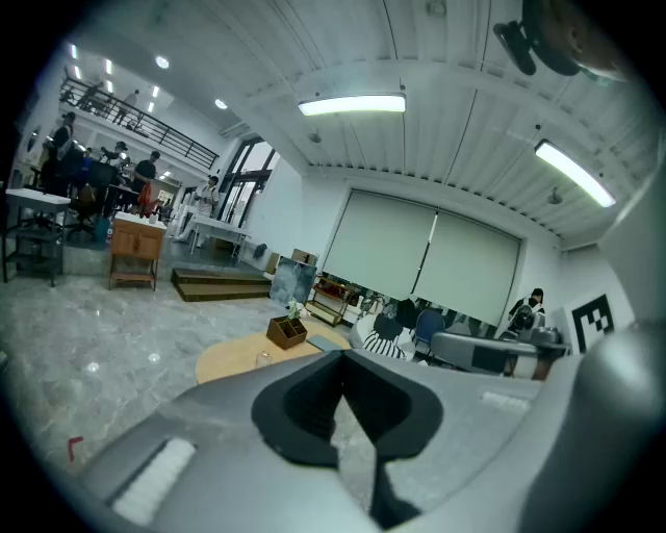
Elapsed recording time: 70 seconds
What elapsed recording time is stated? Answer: 70 seconds
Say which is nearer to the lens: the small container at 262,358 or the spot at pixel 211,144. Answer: small container at 262,358
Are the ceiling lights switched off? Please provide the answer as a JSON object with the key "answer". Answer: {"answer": "no"}
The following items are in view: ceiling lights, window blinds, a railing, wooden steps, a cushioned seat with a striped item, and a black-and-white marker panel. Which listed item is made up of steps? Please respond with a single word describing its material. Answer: Wooden
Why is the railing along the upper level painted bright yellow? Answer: The railing along the upper level is black, not bright yellow.
